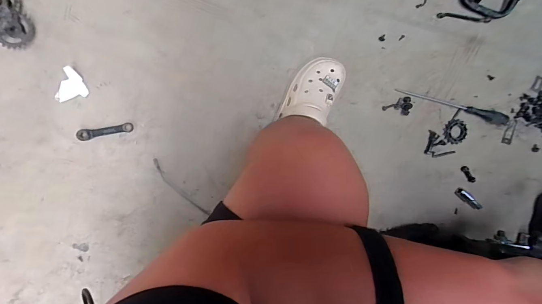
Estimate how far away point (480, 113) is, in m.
0.80
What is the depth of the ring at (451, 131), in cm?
83.1
